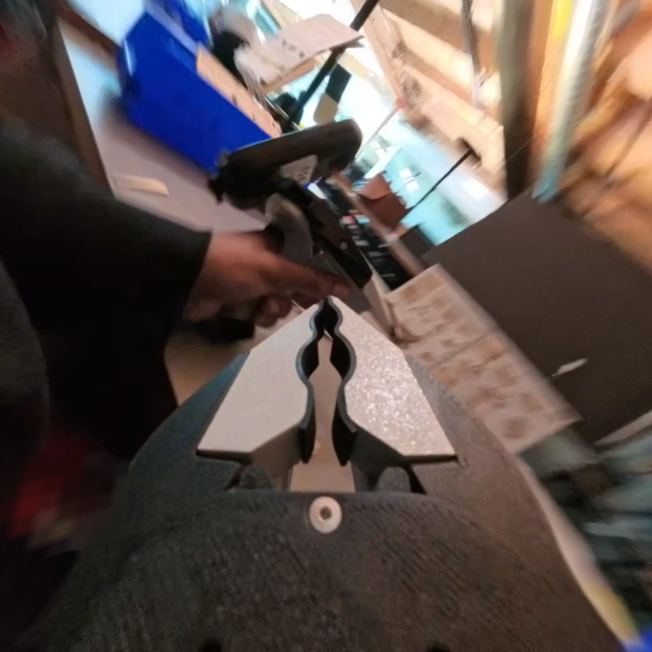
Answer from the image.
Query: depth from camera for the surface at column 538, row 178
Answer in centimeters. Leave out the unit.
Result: 411.9
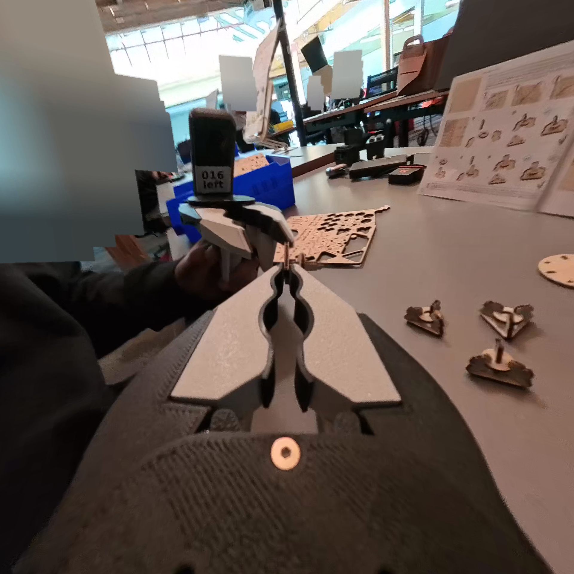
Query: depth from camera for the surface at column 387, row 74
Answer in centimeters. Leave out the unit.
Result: 272.4
